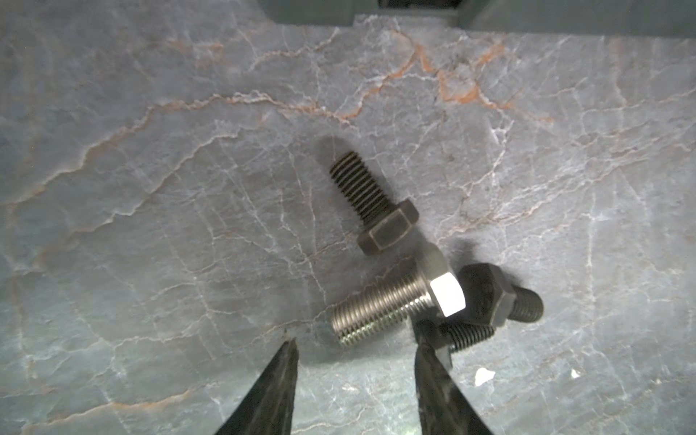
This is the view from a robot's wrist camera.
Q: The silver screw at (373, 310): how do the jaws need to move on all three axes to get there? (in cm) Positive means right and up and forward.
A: (+0.7, +1.9, +0.2)
